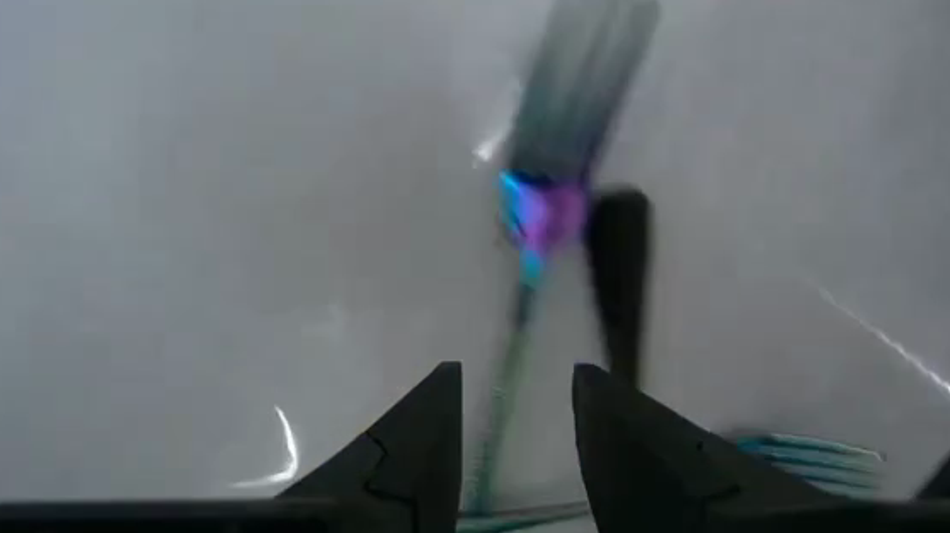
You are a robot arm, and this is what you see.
The distance separating the black handle located at column 618, row 293 from the fingertips is 68 mm.
